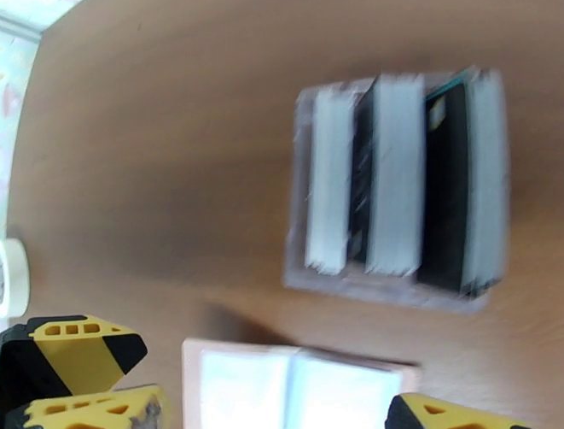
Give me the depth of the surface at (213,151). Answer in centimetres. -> 27.4 centimetres
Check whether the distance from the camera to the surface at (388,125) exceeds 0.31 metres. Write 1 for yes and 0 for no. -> 0
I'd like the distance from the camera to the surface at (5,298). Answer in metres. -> 0.379 metres
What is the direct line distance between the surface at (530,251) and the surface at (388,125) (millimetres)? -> 119 millimetres
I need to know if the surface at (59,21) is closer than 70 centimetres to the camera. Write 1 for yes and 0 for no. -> 1
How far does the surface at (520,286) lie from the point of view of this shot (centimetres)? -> 17.5 centimetres
